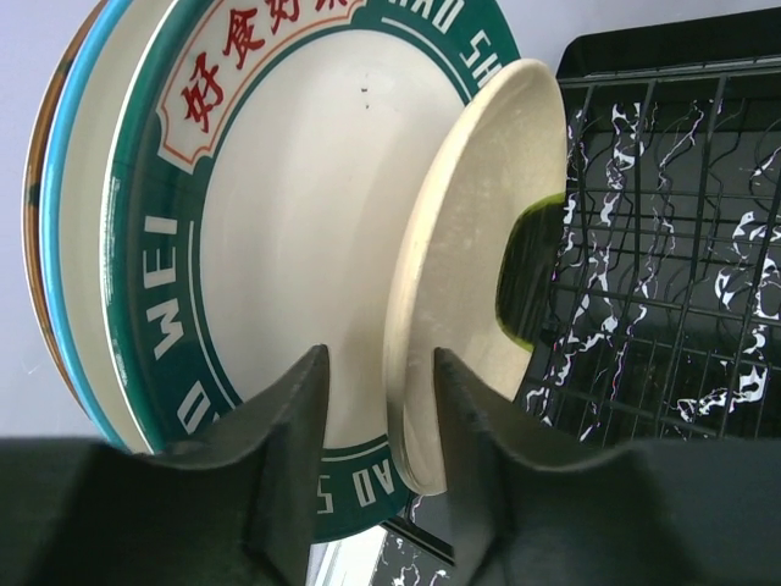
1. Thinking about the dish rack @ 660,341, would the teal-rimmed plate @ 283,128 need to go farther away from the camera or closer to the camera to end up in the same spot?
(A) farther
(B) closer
A
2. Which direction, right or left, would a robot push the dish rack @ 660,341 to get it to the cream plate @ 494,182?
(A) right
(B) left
B
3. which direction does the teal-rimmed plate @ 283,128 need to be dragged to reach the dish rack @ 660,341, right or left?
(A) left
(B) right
B
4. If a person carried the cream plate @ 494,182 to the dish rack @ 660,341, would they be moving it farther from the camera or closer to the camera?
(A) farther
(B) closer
A
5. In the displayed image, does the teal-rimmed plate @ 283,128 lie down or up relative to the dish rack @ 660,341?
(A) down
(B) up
B
